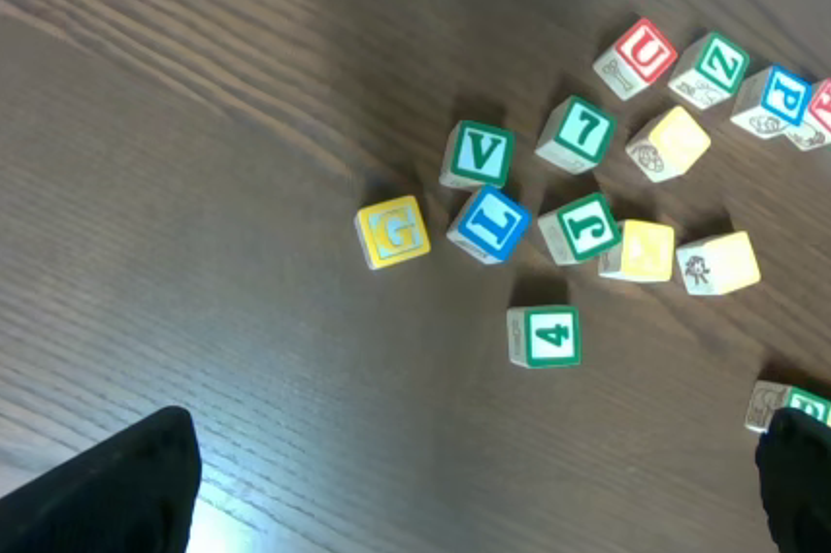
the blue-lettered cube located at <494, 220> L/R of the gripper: right
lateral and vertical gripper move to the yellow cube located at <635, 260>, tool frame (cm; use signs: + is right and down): [8.8, 9.8]
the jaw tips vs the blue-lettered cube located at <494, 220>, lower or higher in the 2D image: lower
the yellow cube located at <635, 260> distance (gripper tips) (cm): 26.4
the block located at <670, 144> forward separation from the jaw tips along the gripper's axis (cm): 27.0
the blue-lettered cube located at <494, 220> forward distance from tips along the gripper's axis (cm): 22.3
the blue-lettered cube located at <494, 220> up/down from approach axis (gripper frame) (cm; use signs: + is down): 7.1
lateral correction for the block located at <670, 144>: right
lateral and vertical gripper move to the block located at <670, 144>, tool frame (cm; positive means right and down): [11.1, 4.6]
